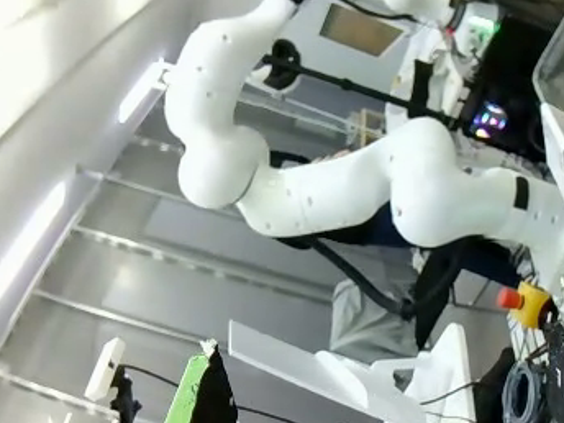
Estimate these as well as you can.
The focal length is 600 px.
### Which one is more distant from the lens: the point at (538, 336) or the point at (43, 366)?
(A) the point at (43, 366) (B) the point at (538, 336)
A

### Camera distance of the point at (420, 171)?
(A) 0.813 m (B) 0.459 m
A

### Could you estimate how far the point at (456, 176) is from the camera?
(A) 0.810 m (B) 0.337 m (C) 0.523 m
A

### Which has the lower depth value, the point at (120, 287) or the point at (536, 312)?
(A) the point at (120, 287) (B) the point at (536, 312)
B

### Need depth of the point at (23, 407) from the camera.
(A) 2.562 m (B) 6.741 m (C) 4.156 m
A

